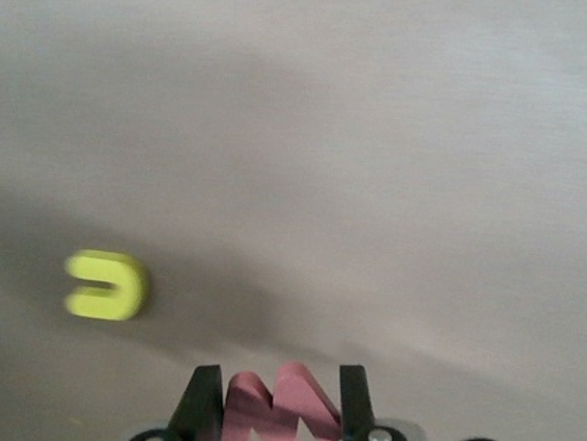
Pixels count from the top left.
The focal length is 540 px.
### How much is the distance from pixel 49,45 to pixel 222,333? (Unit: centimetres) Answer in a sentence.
Pixel 222,333 lies at a distance from pixel 49,45 of about 11.8 centimetres.

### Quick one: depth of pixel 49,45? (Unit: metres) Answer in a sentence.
Pixel 49,45 has a depth from the camera of 0.182 metres.

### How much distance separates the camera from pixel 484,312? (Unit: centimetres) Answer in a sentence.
In camera coordinates, pixel 484,312 has a depth of 19.7 centimetres.

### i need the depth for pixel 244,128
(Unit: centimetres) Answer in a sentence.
The z-distance from the camera to pixel 244,128 is 18.5 centimetres.

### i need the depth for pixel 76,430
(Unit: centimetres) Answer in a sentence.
The range from the camera to pixel 76,430 is 21.9 centimetres.

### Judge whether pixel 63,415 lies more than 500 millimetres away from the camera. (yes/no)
No

